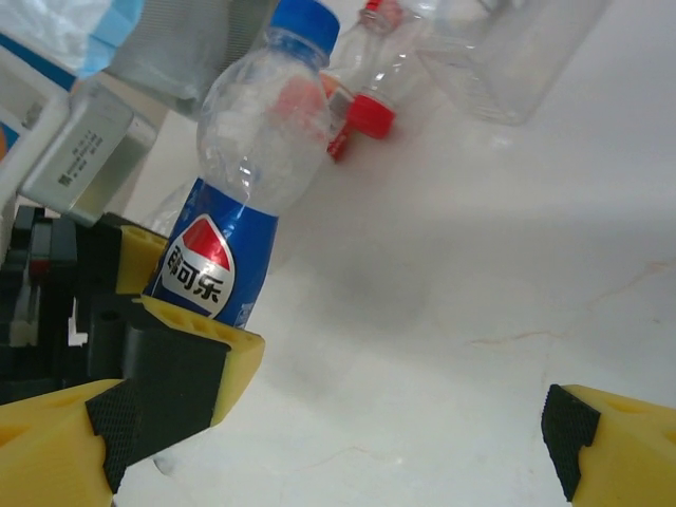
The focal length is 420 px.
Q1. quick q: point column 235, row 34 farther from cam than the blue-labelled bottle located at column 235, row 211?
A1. Yes.

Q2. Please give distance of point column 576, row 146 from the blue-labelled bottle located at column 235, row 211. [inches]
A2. Straight line: 6.6 inches.

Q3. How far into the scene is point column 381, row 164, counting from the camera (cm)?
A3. 29.5 centimeters or so.

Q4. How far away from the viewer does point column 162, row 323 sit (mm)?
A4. That's 145 millimeters.

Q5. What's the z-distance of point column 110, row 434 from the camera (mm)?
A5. It's 84 millimeters away.

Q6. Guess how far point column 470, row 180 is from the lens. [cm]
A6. It's 24.0 centimeters away.

